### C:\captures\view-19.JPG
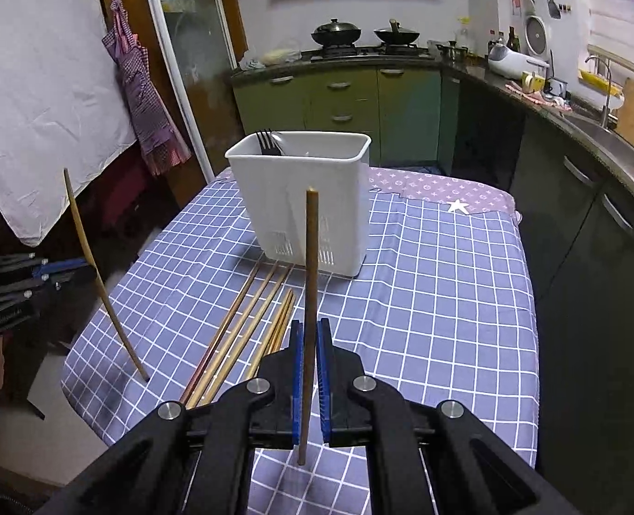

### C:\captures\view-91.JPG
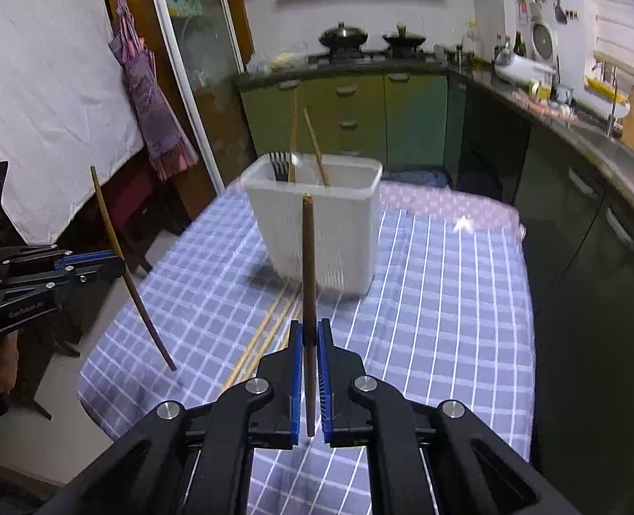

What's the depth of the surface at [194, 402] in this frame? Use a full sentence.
The surface at [194, 402] lies at roughly 27.5 cm from the camera.
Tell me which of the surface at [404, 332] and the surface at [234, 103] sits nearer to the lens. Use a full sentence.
For the surface at [404, 332] versus the surface at [234, 103], closer to the camera is the surface at [404, 332].
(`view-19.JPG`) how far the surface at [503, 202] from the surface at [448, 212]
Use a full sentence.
The 3D distance between the surface at [503, 202] and the surface at [448, 212] comes to 12.4 cm.
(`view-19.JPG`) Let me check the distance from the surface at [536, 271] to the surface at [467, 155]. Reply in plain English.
Straight-line distance, the surface at [536, 271] to the surface at [467, 155]: 76.2 cm.
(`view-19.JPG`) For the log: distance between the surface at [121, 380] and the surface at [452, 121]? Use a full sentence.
The segment joining the surface at [121, 380] and the surface at [452, 121] has a length of 175.7 cm.
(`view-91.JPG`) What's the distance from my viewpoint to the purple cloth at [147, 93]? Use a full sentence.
The z-distance from the camera to the purple cloth at [147, 93] is 91.7 cm.
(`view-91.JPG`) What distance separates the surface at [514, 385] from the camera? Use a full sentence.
The surface at [514, 385] sits 23.5 cm from the camera.
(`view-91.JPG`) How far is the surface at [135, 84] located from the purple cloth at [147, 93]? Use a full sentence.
As the crow flies, the surface at [135, 84] to the purple cloth at [147, 93] is 7.4 cm.
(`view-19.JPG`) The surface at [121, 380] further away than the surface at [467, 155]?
no
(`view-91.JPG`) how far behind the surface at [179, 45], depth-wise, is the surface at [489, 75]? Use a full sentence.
Behind the surface at [179, 45], at a greater camera distance, sits the surface at [489, 75], by 21.5 cm.
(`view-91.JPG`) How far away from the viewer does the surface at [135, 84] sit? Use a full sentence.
Measured from the camera, the surface at [135, 84] is 86.5 cm away.
